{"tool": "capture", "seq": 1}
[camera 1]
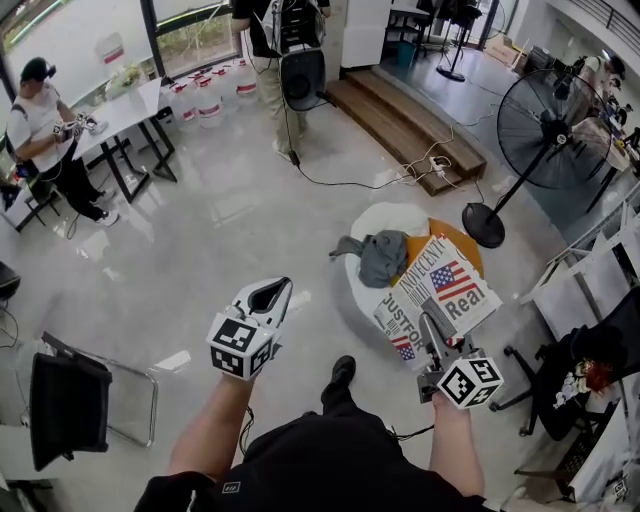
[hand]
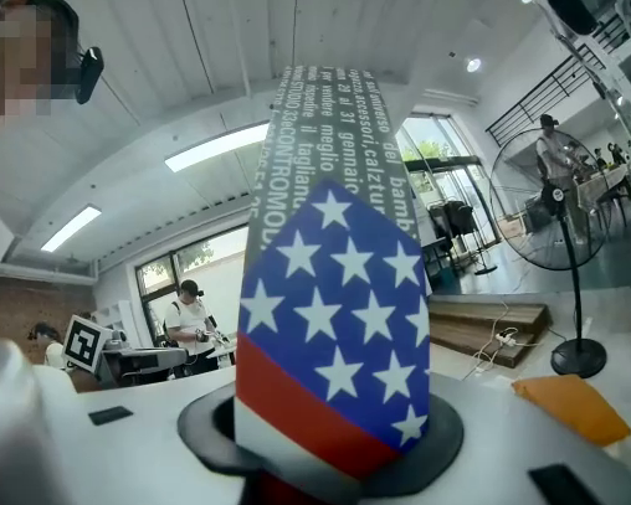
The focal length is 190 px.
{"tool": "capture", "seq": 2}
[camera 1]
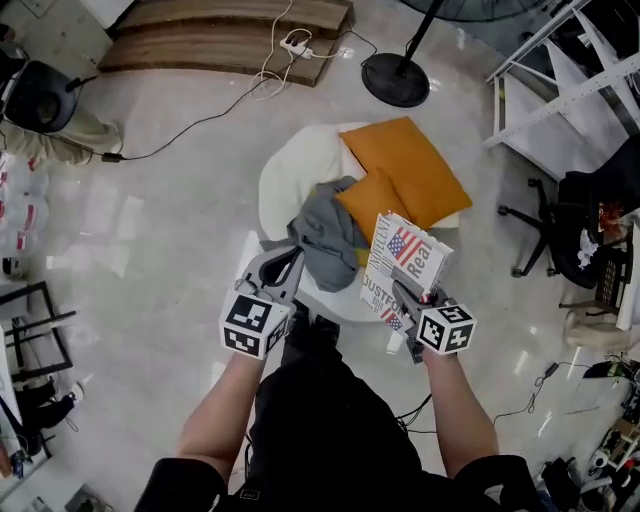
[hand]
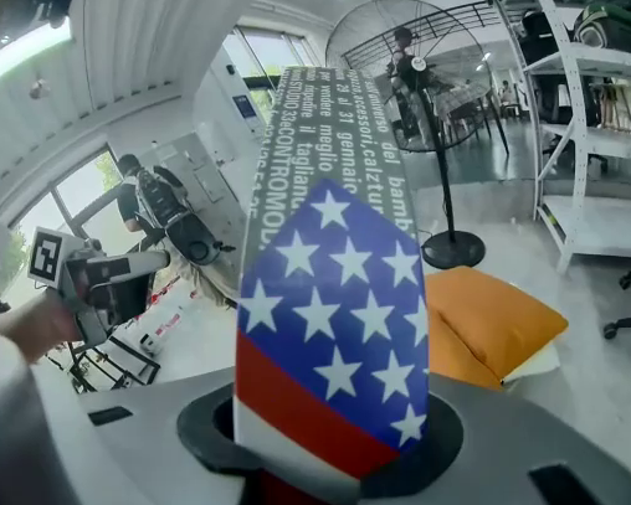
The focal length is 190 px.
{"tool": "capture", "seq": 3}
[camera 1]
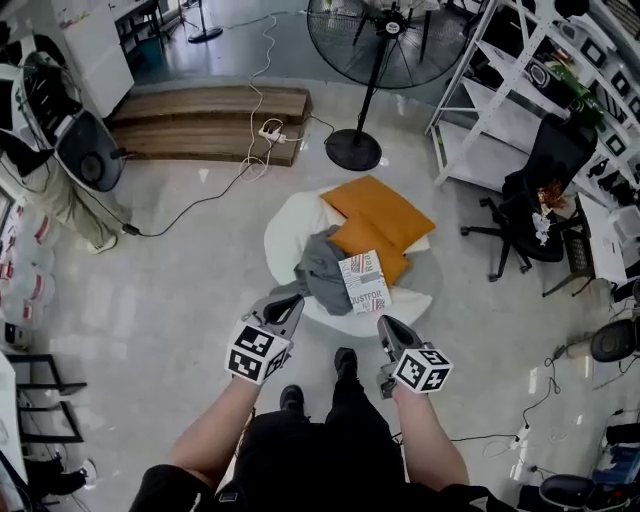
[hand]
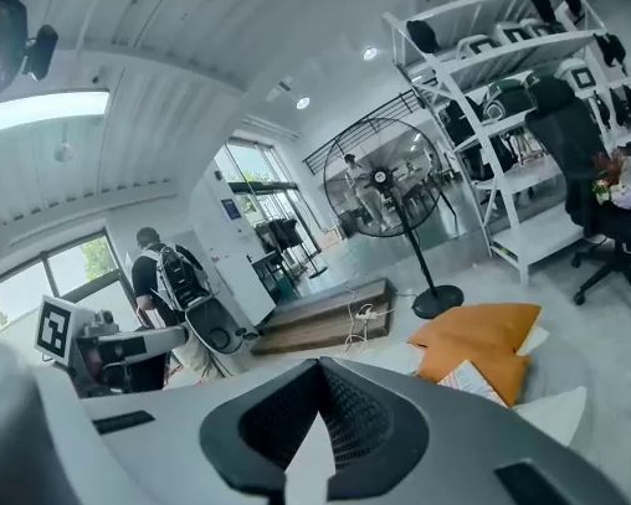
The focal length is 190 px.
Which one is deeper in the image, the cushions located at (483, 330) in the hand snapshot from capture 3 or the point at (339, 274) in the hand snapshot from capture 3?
The point at (339, 274) in the hand snapshot from capture 3
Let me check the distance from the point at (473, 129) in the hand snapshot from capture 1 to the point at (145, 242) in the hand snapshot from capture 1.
9.26m
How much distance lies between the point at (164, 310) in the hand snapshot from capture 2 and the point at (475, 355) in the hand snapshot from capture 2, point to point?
2.54m
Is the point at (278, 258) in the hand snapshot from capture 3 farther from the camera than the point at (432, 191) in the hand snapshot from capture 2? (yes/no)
Yes
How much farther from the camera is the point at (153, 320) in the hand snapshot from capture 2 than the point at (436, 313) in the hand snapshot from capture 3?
0.44m
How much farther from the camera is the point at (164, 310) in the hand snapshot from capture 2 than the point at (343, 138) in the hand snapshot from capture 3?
0.53m
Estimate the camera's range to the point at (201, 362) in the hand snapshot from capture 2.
1.31m
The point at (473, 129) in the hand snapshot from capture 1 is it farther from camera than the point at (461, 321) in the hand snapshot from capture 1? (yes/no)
Yes
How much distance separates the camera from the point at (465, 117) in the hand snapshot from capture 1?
4.62m
